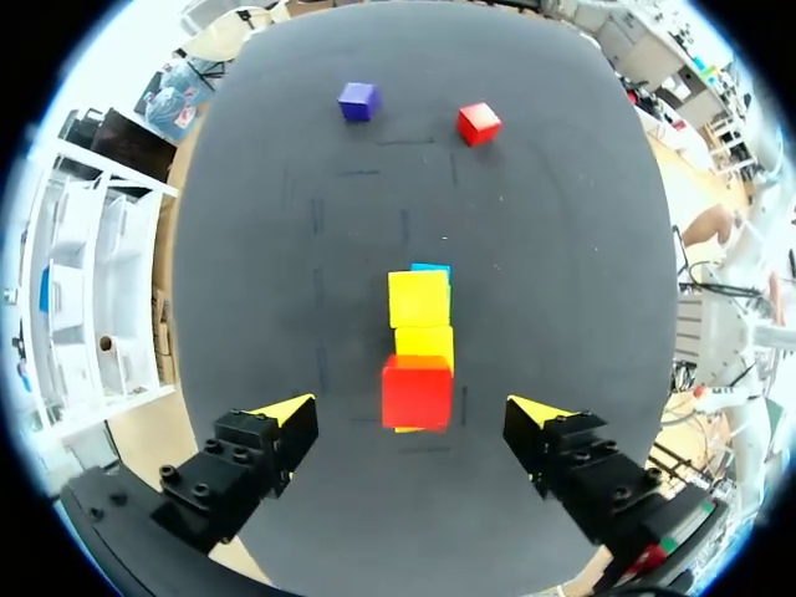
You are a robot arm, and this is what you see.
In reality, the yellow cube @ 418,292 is 3 cm wide.
